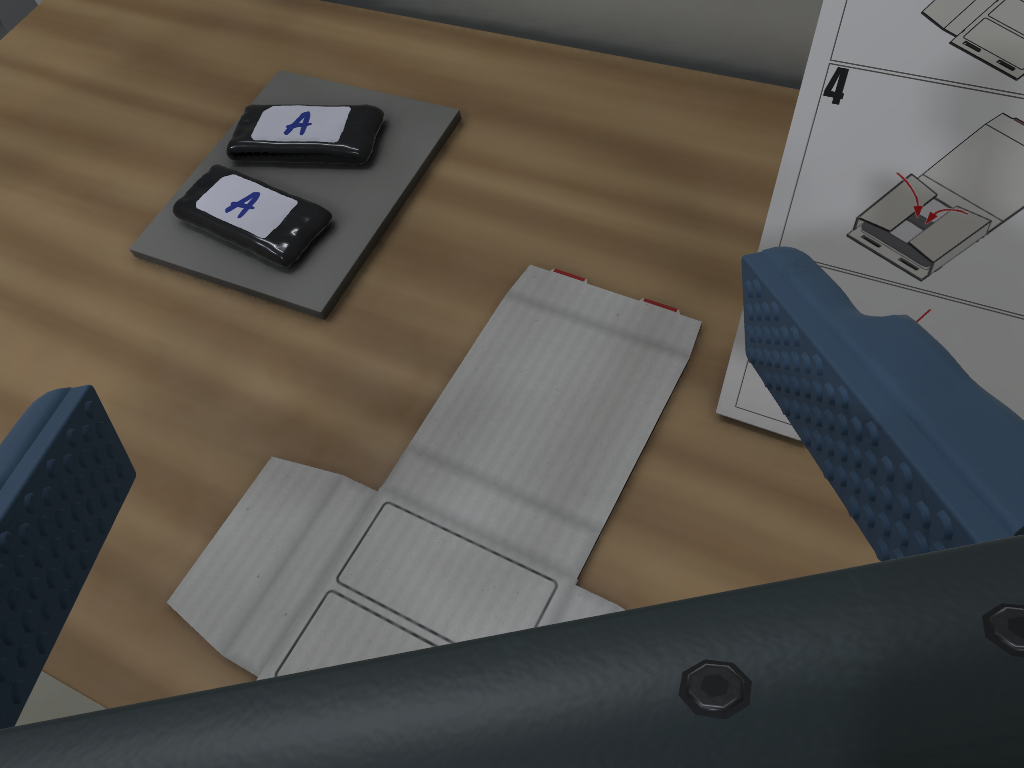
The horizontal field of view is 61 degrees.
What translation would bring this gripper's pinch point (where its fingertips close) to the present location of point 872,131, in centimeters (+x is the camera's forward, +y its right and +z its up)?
(22.3, 17.0, 10.6)

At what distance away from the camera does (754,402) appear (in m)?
0.455

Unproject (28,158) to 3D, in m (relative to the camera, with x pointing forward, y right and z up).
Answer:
(0.674, -0.374, 0.174)

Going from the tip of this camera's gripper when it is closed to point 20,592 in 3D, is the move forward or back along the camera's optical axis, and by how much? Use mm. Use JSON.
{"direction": "back", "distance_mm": 36}

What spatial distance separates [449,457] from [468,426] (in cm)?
2.1

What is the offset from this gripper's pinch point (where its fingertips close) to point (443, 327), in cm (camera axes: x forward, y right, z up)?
(37.9, -2.7, 3.2)

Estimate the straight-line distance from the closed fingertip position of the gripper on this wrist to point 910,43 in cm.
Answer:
30.2

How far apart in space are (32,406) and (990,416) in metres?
0.140

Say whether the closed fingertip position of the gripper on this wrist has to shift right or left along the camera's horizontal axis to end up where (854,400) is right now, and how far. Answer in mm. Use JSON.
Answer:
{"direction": "right", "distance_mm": 57}

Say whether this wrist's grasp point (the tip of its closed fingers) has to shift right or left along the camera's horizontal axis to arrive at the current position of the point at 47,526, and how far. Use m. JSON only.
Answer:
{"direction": "left", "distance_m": 0.052}

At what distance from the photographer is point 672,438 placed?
470 millimetres

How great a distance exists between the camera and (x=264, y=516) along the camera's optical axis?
47.6 cm

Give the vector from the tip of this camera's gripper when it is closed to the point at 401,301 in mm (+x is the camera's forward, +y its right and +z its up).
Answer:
(394, -54, 49)

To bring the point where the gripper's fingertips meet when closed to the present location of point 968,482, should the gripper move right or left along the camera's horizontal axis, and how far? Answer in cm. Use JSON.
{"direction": "right", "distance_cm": 6.1}

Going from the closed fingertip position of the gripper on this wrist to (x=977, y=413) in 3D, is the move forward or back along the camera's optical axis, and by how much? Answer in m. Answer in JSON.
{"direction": "back", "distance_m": 0.054}

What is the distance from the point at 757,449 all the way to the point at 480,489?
0.485 ft

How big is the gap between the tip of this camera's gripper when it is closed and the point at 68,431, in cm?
5.8

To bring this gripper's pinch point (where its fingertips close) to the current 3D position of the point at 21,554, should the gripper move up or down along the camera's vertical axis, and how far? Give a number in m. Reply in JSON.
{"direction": "down", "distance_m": 0.026}

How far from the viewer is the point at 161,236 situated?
0.595 meters

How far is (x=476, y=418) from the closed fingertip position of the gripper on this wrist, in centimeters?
33.9
